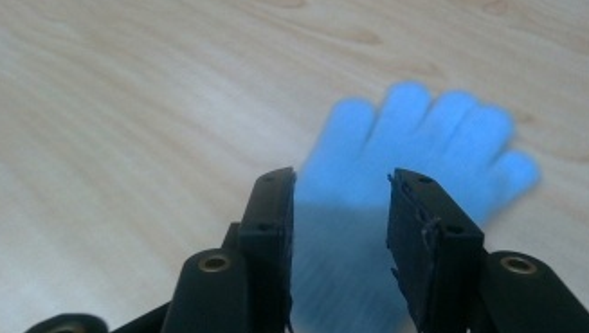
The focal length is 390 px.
Is the surface at 190,38 more in the foreground than the surface at 434,204? -> no
How far off is the blue glove at 409,150 from whoever took this picture? Reply in plain English. If something is missing from the image, reply N/A. -> Seen from the camera, the blue glove at 409,150 lies at a depth of 0.166 m.
What's the camera depth reading for the surface at 42,87? Reply in plain English. -> The distance between the lens and the surface at 42,87 is 0.210 m.
